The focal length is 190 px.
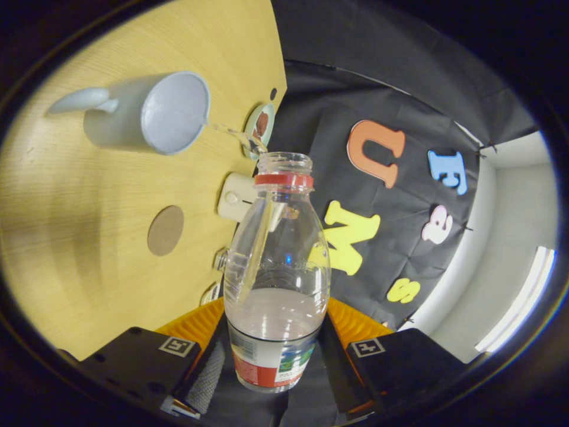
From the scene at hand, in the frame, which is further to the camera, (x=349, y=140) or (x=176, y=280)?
(x=349, y=140)

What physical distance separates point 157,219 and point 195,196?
115 mm

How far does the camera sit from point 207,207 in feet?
1.416

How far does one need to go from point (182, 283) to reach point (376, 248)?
852 millimetres

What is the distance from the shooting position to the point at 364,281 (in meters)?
0.916

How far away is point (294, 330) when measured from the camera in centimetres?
8.3

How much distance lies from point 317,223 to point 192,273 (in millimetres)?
488

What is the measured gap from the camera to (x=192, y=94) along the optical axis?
12.4 centimetres

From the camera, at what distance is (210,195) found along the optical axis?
42.5 cm

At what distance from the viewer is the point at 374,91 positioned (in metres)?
0.685

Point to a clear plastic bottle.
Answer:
(278, 267)

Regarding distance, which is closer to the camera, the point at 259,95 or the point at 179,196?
the point at 179,196

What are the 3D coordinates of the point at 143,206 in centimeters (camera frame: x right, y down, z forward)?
(-19.7, -1.4, 22.1)

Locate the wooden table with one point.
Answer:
[85, 238]

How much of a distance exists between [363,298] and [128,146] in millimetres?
1185

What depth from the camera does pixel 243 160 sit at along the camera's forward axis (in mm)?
552

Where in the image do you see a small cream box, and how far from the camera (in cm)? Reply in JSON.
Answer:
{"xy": [235, 197], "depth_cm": 44.8}

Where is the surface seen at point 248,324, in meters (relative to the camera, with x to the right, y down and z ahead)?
(-0.018, 0.066, 0.084)

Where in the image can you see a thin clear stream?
[236,134]

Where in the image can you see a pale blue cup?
[150,112]

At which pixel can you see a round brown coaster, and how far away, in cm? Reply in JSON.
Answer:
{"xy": [166, 230], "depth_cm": 29.5}

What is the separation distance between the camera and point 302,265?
0.291 feet

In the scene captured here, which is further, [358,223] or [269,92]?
[358,223]
